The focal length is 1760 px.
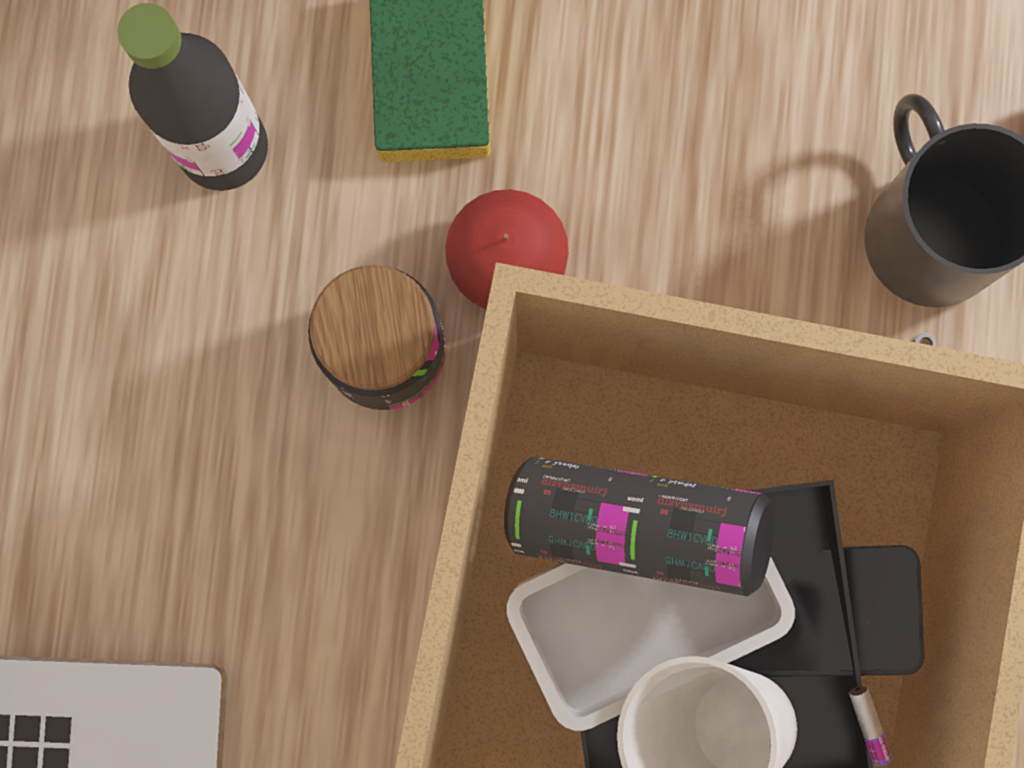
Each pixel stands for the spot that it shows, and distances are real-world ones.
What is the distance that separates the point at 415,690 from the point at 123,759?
11.33 inches

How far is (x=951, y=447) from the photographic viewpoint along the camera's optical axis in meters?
1.080

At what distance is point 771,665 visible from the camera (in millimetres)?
978

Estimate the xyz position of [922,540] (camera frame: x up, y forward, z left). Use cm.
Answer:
(-9.8, 110.2, -25.8)

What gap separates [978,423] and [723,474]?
16.6 cm

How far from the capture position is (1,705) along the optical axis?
1.085 metres

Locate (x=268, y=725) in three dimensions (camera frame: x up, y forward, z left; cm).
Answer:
(-21.3, 109.4, 15.2)

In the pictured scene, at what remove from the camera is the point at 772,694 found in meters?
0.923

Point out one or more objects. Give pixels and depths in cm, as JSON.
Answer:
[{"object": "cup", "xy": [706, 720], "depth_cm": 98.0}, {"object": "tray", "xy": [632, 633], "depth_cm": 95.7}]

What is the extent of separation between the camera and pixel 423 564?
1105mm

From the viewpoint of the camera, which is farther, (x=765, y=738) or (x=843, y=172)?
(x=843, y=172)

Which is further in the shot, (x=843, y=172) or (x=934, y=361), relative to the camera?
(x=843, y=172)

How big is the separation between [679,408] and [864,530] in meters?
0.139

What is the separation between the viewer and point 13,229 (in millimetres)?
1134

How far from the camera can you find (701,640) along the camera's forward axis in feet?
3.133

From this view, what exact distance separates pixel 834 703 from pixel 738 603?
8.9 centimetres

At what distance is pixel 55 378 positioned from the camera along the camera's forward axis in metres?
1.122

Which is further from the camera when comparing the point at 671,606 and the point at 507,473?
the point at 507,473
